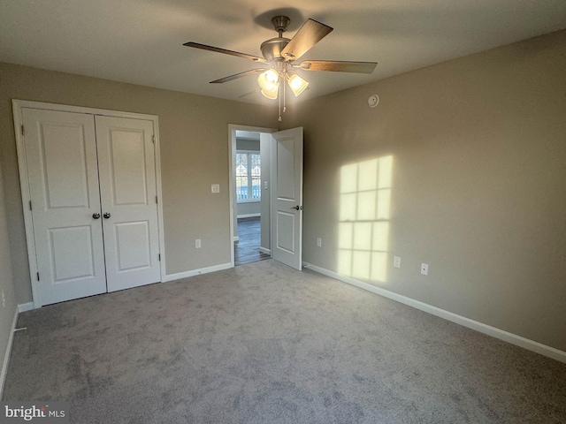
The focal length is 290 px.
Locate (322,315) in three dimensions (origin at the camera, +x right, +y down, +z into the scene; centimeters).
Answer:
(39, 102, 284)

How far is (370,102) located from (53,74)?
328 cm

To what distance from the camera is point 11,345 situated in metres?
2.32

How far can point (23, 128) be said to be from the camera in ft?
9.09

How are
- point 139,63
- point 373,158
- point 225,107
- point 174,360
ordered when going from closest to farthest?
1. point 174,360
2. point 139,63
3. point 373,158
4. point 225,107

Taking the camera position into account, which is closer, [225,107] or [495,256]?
[495,256]

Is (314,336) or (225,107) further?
(225,107)

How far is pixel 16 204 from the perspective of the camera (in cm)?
280

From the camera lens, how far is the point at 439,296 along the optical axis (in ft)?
9.29

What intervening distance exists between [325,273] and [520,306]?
2.14 m

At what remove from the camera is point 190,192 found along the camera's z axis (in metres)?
3.83

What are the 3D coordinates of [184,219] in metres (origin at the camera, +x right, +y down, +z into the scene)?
(-1.30, 0.10, 3.82)

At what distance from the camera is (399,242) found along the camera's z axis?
3.12 meters

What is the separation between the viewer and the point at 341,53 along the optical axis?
2.46m

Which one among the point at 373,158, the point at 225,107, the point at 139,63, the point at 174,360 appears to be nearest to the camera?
the point at 174,360

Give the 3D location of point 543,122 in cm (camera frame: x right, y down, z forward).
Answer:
(193, -66, 214)

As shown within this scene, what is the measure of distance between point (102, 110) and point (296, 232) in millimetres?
2748

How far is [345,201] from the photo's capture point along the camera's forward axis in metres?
3.64

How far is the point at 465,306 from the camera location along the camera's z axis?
265 cm

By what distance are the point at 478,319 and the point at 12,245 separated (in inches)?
175

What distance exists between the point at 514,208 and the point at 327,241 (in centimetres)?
209

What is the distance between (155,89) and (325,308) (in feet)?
10.4

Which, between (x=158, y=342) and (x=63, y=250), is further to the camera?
(x=63, y=250)
